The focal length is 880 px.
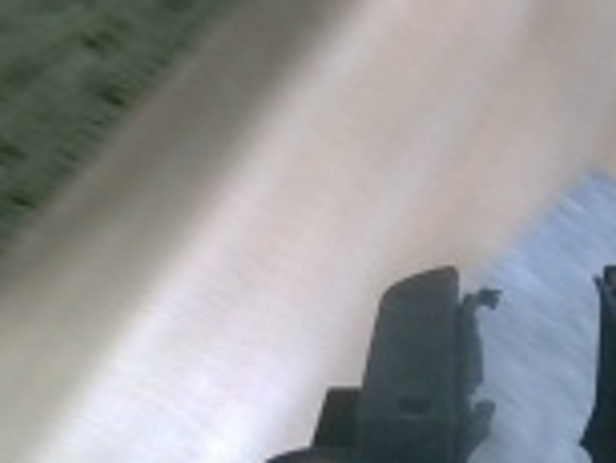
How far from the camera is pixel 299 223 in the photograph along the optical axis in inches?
7.13

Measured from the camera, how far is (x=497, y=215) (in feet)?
0.61

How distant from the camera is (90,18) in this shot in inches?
6.76

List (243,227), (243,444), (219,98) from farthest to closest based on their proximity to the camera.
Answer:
(219,98)
(243,227)
(243,444)

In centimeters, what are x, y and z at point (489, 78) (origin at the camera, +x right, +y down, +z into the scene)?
(4.4, -3.7, 21.0)

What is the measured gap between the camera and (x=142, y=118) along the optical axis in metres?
0.20

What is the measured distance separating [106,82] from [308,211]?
4.7 centimetres

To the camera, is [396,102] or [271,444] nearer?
[271,444]

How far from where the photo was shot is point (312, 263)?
17.5 centimetres

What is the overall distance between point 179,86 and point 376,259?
0.06 m

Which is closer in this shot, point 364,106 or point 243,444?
point 243,444

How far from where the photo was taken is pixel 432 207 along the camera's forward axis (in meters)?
0.18

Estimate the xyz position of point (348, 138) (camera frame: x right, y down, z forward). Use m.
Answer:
(0.010, -0.020, 0.196)

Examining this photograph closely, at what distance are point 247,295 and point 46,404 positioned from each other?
4.0 cm

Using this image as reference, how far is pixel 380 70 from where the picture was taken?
20.9 centimetres

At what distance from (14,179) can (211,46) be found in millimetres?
62

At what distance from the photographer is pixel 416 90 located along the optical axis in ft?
0.68

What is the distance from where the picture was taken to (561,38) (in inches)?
8.72

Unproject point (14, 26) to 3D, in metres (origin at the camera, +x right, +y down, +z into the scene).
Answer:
(-0.047, -0.033, 0.154)

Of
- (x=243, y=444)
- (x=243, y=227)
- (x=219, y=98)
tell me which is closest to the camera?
(x=243, y=444)

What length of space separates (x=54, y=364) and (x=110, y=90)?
0.06 metres

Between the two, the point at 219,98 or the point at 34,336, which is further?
the point at 219,98

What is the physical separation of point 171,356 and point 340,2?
10.5 centimetres
